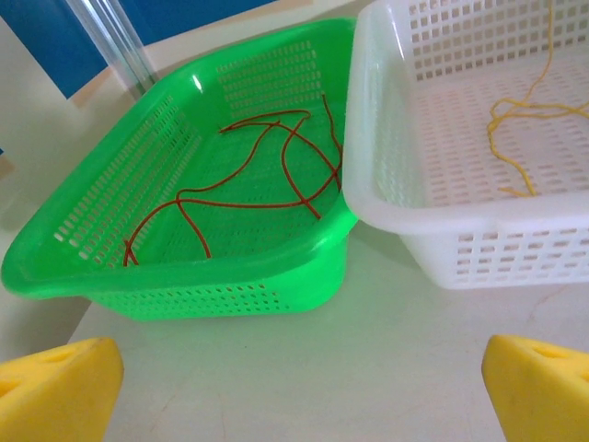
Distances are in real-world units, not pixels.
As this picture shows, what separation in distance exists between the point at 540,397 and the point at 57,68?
0.52 meters

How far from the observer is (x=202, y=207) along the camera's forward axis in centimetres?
38.8

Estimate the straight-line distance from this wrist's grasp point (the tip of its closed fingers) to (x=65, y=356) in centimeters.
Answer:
5.5

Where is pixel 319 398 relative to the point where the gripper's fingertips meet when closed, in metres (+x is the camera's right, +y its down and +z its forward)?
(0.013, 0.070, 0.120)

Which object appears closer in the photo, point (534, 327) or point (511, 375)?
point (511, 375)

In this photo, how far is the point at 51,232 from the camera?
0.919 ft

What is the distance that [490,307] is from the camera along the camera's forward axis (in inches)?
8.63

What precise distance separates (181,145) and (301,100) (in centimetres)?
16.5

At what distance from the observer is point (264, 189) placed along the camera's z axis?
37.8 cm

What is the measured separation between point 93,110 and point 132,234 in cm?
22.2

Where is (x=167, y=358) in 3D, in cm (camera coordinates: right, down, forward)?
(-9.5, 10.3, 26.9)

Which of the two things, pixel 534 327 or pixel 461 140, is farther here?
pixel 461 140

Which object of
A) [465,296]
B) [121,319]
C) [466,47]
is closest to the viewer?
[465,296]

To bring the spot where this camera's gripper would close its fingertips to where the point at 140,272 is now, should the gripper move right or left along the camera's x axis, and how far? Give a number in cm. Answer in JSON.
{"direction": "left", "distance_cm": 8.9}

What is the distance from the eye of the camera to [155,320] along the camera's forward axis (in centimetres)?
29.9

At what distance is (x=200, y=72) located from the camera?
1.554 ft

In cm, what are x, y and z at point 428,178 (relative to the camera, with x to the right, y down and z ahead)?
(11.3, -3.6, 30.6)

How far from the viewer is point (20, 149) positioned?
361mm

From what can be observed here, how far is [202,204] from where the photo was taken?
0.39 m

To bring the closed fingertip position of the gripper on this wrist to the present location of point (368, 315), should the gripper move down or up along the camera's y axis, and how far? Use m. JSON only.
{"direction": "down", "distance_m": 0.028}

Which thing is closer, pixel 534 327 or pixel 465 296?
pixel 534 327

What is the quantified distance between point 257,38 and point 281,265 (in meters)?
0.38

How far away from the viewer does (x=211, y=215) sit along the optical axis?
1.223 ft

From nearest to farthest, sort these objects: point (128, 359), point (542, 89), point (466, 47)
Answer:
point (128, 359), point (542, 89), point (466, 47)

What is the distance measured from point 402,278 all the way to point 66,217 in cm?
26.9

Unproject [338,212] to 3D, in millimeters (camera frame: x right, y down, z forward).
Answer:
(21, -4, 179)

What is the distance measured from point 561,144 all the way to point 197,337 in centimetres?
32.5
